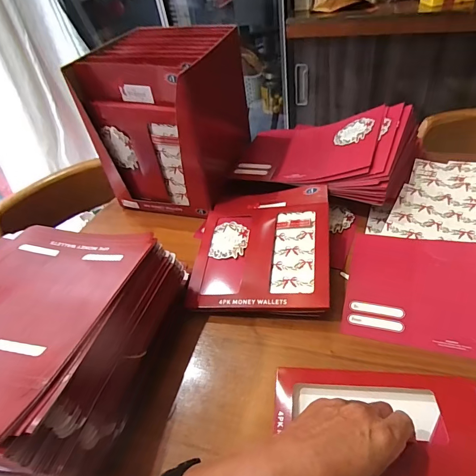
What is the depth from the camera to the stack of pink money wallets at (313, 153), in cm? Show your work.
Edges: (243, 155), (415, 155)
Real size across the line of sight ≈ 30.0 cm
Size in pixels = 415 − 243 = 172 px
Focal length ≈ 340 px
Depth = focal length × real size / size in pixels = 340 × 30.0 / 172 = 59.3 cm
